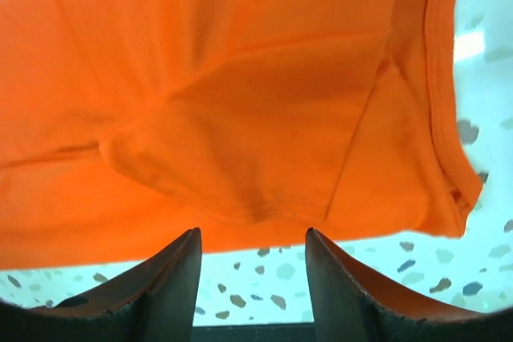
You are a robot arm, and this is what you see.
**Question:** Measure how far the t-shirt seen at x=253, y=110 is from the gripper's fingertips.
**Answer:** roughly 9.1 centimetres

